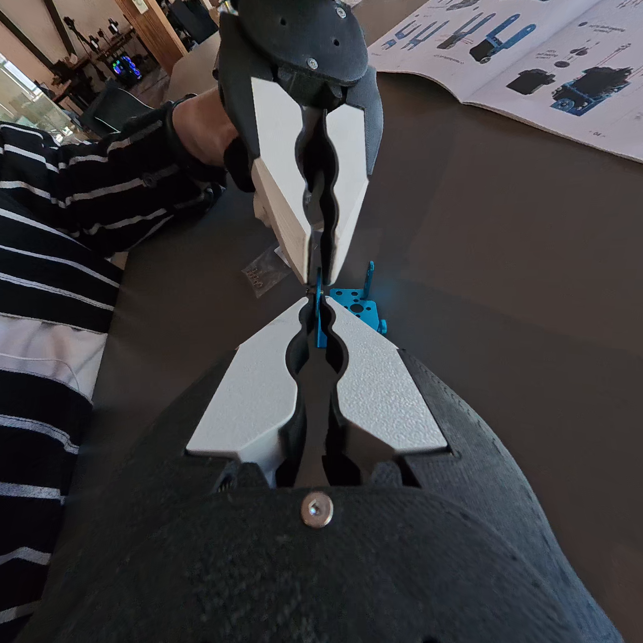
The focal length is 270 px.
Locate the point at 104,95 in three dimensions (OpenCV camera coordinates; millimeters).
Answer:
(-1265, -1314, 1572)

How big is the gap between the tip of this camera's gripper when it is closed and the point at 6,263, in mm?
264

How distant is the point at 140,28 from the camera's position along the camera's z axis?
2.644m

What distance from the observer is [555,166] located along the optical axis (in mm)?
167

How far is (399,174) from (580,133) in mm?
112

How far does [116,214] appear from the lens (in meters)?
0.268

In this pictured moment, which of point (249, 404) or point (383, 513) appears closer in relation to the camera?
point (383, 513)

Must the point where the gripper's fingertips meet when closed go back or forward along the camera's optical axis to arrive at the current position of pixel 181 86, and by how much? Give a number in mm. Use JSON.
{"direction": "forward", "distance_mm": 464}

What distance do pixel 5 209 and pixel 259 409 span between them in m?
0.293

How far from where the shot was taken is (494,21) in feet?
0.782

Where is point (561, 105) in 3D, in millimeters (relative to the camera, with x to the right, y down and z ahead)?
(165, -148, 185)

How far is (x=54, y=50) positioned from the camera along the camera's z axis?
4667mm

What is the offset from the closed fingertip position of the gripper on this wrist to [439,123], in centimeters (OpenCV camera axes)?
(10.0, -15.2, 7.3)

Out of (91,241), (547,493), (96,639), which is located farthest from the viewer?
(91,241)

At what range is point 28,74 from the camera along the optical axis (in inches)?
172.63

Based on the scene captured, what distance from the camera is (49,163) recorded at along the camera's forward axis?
247 millimetres

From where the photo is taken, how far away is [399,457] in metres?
0.063

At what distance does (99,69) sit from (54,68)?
0.684m

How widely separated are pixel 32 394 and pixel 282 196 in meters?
0.218

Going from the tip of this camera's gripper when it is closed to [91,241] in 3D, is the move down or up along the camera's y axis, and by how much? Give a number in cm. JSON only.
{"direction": "up", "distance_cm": 6.9}

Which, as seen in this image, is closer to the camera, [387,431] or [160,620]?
[160,620]

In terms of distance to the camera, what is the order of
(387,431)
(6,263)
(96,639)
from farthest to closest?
(6,263), (387,431), (96,639)

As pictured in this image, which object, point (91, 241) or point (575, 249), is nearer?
point (575, 249)

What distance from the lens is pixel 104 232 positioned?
0.906 feet

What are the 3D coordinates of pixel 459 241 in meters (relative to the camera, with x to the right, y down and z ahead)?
(0.087, -0.051, 0.170)

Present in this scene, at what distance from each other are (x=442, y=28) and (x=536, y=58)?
12.5 centimetres

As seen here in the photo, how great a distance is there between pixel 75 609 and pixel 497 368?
6.06 inches
